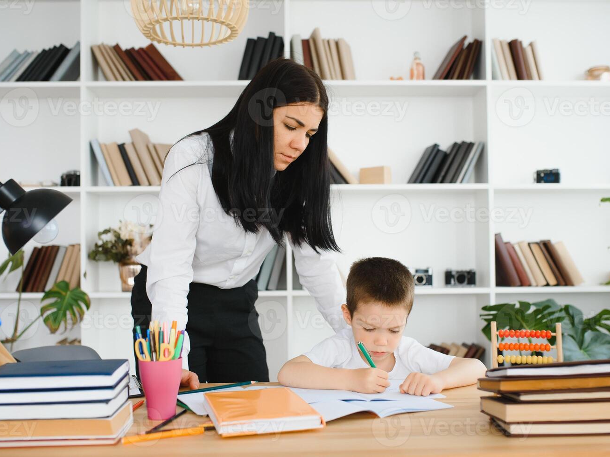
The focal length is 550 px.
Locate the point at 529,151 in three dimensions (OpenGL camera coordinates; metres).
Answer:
(1.30, 0.45, -3.24)

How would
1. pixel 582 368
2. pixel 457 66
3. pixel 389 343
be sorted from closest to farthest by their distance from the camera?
pixel 582 368 → pixel 389 343 → pixel 457 66

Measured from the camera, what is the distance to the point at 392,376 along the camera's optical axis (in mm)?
1379

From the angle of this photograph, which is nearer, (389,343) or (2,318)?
(389,343)

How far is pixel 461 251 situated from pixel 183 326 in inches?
89.0

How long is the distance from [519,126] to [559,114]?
25cm

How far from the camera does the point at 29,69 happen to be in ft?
9.57

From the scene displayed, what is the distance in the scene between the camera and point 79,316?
270cm

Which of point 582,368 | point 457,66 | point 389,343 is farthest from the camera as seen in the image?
point 457,66

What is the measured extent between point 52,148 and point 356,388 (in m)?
2.63

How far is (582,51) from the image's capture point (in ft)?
10.7

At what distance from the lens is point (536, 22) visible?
325 cm

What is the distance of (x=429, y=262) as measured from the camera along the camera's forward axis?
3199 millimetres

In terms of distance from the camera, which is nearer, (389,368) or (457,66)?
(389,368)

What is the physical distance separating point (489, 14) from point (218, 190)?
232cm

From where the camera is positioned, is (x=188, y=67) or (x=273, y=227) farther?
(x=188, y=67)

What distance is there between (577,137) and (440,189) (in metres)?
0.95

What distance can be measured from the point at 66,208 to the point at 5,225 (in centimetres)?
232

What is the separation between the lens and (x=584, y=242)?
3.21 m

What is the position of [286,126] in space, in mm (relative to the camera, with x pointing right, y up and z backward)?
(-47, 256, -1391)

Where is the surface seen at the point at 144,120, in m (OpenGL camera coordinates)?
(-0.91, 0.61, -3.14)

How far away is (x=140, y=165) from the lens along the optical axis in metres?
2.92

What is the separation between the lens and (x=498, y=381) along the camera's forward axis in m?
0.91
